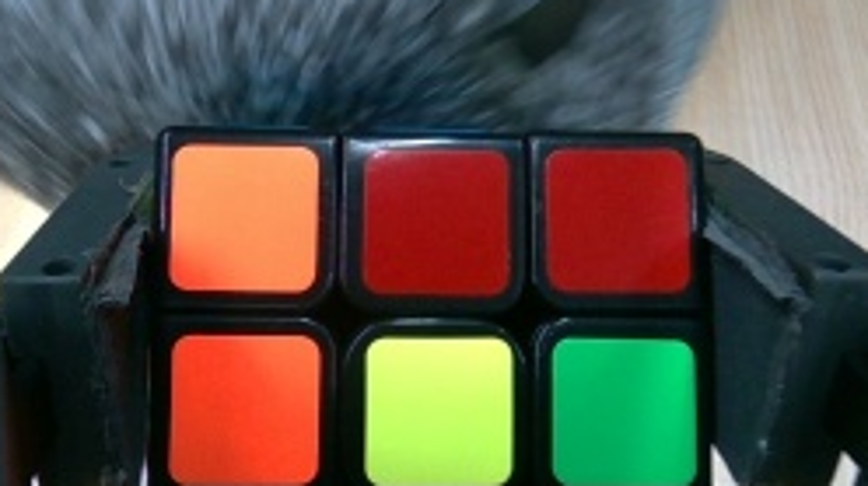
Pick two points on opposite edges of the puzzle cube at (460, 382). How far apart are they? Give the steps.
True size ≈ 5.1 cm
Edge pixels: (153, 380), (710, 385)
Size in pixels = √((710 − 153)² + (385 − 380)²) = 557 px
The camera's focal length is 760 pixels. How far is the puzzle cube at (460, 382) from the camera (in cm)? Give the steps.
Distance = focal length × true size / size in pixels = 760 × 5.1 / 557 = 7.0 cm
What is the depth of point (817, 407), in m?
0.07
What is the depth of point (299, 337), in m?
0.07
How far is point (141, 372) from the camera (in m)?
0.07
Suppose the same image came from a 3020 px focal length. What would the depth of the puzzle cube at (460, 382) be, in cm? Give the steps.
Distance = focal length × true size / size in pixels = 3020 × 5.1 / 557 = 27.7 cm
